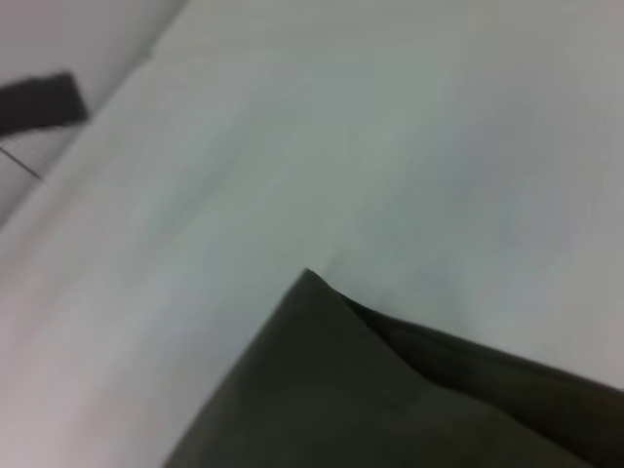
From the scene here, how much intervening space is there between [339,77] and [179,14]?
1.497 feet

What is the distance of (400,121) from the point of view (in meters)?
0.388

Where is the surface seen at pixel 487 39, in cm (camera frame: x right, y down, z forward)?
(11.0, -12.8, 38.6)

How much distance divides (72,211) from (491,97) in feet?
1.491

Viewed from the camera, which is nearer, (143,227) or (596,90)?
(596,90)

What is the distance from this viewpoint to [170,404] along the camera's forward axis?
1.139 feet

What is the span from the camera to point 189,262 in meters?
0.430

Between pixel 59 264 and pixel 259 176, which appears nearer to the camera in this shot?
pixel 259 176

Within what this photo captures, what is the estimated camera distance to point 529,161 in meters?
0.304

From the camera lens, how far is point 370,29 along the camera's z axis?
1.595 ft

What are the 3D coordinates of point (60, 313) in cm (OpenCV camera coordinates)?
(-21.4, 6.3, 49.8)

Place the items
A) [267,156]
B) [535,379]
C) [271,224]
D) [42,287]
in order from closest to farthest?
[535,379] → [271,224] → [267,156] → [42,287]

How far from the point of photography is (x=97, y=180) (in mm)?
637

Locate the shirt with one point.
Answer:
(390, 409)

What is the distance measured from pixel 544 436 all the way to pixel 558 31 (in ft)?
0.797

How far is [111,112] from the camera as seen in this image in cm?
75.4

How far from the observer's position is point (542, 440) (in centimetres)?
21.7

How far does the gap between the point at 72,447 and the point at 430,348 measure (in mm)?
246
